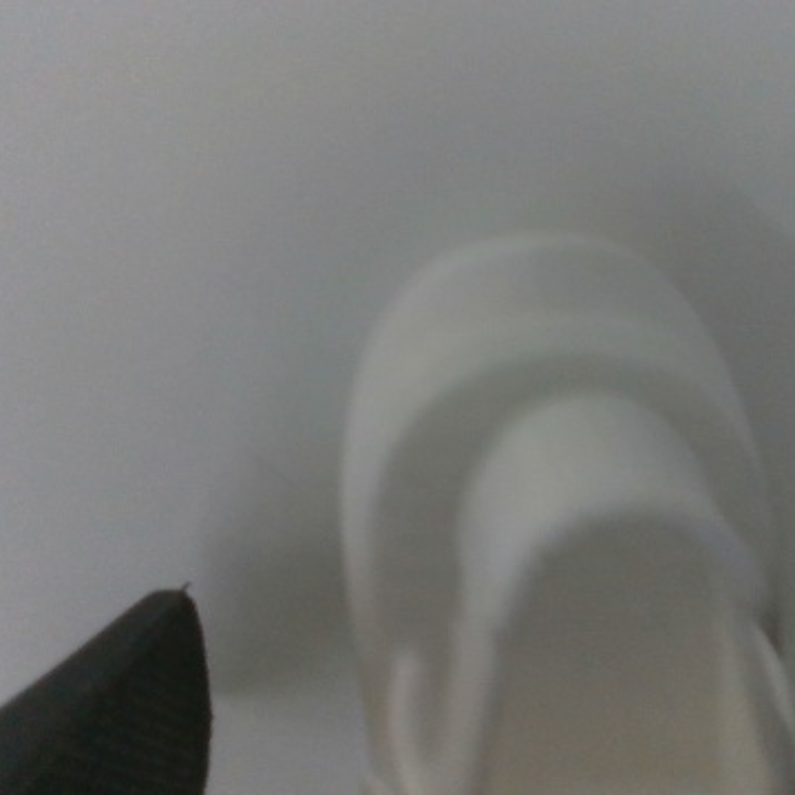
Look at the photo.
Operator: How far left or right of the fingertips is the shoe at 557,555, in cm?
Robot: right by 0.4
